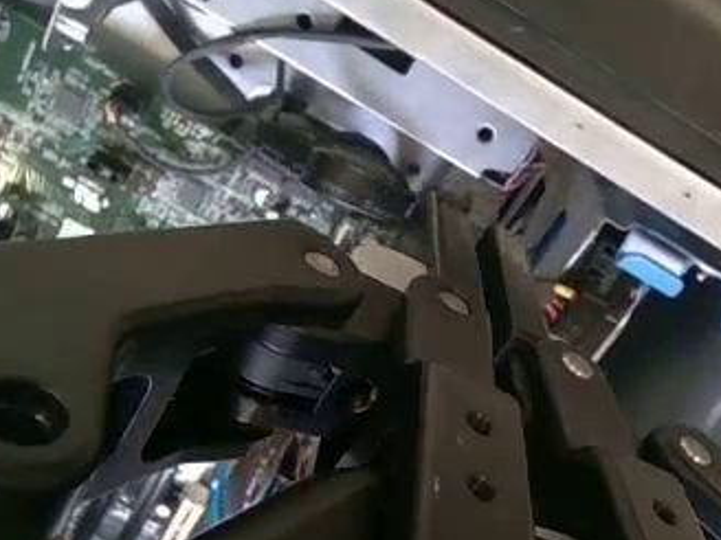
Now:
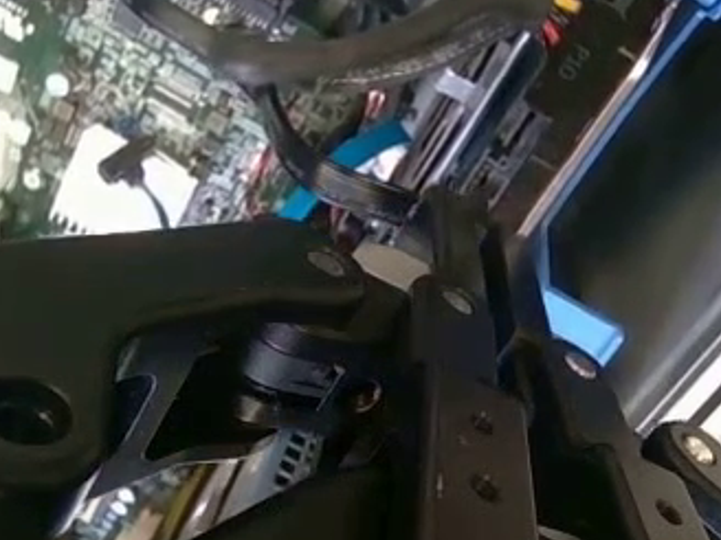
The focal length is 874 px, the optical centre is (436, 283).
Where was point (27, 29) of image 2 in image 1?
[103, 203]
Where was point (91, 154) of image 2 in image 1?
hidden
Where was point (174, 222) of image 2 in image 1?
hidden
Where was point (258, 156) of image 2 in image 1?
hidden
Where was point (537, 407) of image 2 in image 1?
on the gripper
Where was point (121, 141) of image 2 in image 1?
hidden
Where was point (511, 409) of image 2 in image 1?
on the gripper
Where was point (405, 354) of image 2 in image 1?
on the gripper
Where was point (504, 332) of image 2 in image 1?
on the gripper
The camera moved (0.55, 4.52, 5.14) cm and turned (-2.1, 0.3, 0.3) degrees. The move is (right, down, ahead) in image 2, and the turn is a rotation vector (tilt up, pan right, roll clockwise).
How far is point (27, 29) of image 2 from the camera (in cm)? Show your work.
Match in image 1: (103, 203)
Lens distortion: small
Corrected for the turn = (103, 203) rotated by (2.1, -0.3, -0.3) degrees = (96, 172)
Parallax in y = 172 - 29 = 143 px
Pixels from centre = 172 - 283 = -111 px
Depth = (focal length * move down - pixels from centre * move ahead) / parallax = (874 * 4.52 - (-111) * 5.14) / 143 = (3950.48 - (-570.54)) / 143 = 4521.02 / 143 = 31.6 cm
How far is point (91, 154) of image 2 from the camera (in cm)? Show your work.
Match in image 1: hidden, so can't triangulate
Depth ≈ 32.3 cm
